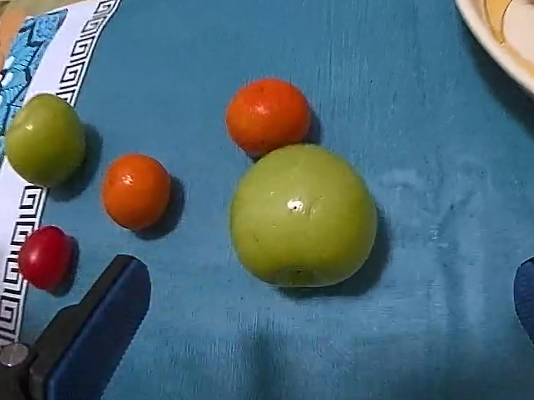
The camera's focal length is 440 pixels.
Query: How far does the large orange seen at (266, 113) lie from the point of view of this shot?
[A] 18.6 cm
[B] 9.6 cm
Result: [A]
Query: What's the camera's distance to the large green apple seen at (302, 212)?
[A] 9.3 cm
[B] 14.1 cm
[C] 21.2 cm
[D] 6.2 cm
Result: [B]
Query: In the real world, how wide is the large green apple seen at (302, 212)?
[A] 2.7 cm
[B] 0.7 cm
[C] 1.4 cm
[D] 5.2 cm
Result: [D]
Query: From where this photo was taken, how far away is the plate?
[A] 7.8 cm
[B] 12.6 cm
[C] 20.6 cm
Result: [C]
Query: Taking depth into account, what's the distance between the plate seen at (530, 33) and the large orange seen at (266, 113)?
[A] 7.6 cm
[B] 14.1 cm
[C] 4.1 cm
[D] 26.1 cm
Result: [B]
